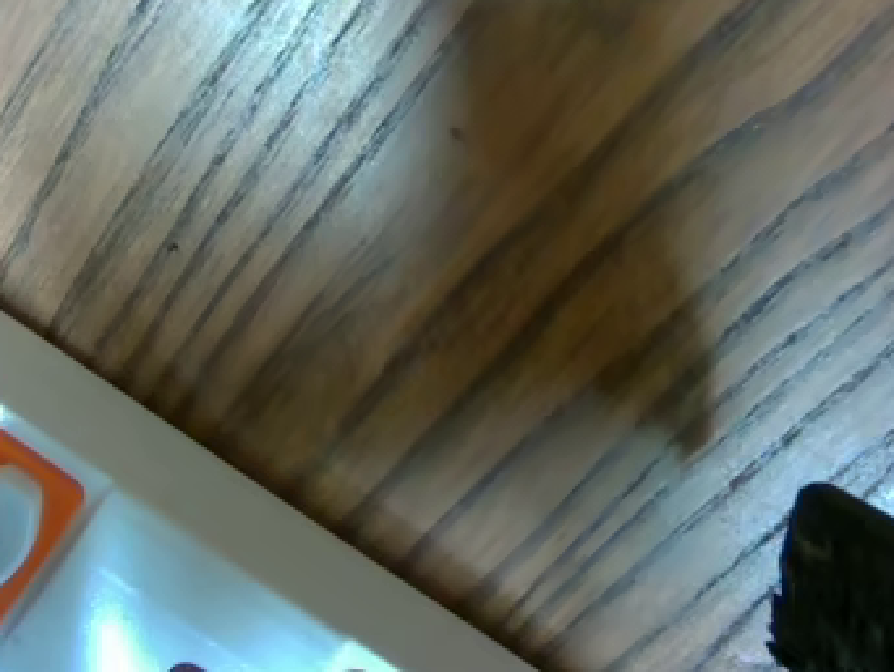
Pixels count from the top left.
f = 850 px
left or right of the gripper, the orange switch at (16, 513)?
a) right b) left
b)
